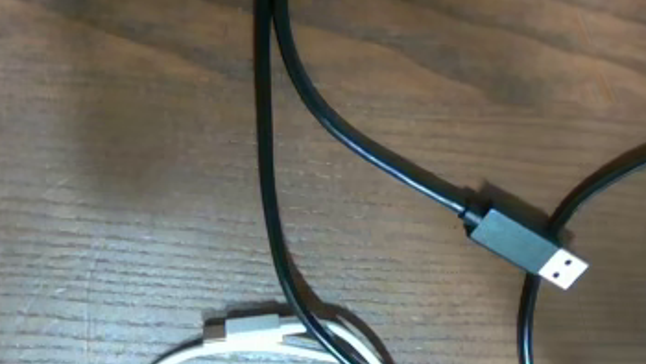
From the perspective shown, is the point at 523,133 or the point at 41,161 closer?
the point at 41,161

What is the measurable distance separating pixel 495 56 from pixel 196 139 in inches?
3.82

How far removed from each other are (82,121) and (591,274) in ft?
0.57

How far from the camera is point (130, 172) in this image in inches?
6.98

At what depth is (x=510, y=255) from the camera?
0.19 metres

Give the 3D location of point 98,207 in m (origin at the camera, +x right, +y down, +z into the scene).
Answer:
(-0.065, 0.008, 0.177)

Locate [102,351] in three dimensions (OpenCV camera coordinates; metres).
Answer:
(-0.067, 0.051, 0.182)

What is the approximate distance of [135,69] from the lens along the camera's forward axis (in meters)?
0.17

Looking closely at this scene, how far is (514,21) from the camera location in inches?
7.48

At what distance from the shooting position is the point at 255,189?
18.4 cm

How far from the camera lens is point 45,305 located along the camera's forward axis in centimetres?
17.8

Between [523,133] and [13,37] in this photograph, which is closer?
[13,37]

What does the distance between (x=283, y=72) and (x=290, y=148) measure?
0.074ft

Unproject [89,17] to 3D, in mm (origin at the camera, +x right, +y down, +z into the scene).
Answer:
(-65, -46, 171)

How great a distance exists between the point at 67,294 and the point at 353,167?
9.3 centimetres

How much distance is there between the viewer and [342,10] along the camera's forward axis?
181 mm

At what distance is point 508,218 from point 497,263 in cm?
1.9

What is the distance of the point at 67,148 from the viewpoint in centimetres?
17.4

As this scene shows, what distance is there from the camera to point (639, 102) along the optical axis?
0.20 metres

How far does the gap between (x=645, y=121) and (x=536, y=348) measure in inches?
3.43

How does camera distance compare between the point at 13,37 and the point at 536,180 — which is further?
the point at 536,180
